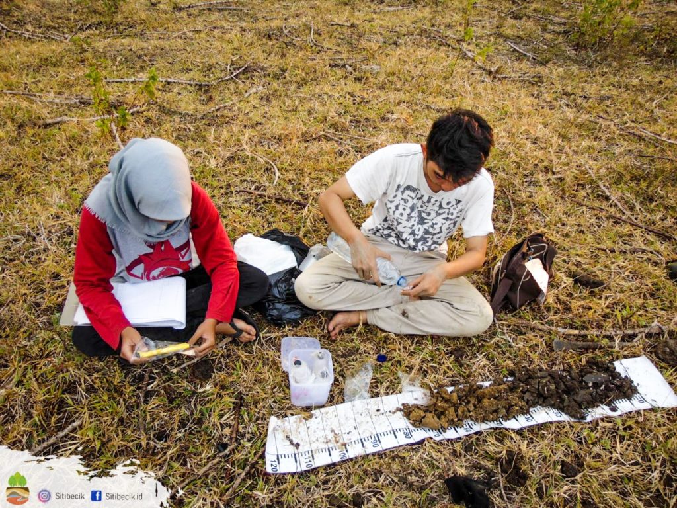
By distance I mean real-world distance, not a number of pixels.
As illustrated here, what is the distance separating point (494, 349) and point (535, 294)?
0.46 meters

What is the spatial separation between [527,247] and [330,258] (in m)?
1.32

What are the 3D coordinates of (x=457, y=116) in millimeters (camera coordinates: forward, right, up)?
(1928, 561, 648)

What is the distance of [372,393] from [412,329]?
47 centimetres

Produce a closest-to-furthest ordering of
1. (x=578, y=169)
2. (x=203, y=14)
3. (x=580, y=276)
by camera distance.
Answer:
(x=580, y=276), (x=578, y=169), (x=203, y=14)

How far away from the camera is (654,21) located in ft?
20.7

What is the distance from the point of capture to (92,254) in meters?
1.92

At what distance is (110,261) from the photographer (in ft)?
6.60

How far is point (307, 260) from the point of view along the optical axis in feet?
9.18

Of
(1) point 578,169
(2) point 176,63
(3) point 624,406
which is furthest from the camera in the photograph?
(2) point 176,63

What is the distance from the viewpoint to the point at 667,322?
106 inches

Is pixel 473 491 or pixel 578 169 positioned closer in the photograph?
pixel 473 491

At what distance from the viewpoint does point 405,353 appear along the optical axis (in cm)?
245

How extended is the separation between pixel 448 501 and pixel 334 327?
41.6 inches

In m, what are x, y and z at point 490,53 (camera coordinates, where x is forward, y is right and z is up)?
(5.58, 2.09, 2.74)

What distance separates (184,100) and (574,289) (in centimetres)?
401

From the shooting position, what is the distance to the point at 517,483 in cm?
196

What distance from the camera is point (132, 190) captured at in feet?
5.51

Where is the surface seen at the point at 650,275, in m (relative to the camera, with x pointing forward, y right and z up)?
(2.99, 2.29, -0.16)

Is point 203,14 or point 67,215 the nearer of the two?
point 67,215

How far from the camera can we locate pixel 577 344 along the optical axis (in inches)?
100

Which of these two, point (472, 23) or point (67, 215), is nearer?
point (67, 215)

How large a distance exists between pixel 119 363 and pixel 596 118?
199 inches
